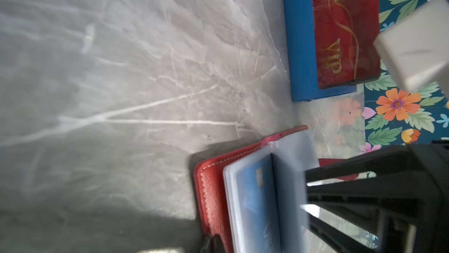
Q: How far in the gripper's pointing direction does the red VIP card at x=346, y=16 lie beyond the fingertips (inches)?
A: 4.8 inches
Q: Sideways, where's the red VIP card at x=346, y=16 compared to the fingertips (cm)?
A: 11.9 centimeters right
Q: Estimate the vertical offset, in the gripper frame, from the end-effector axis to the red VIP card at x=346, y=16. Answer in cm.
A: 11.8 centimeters up
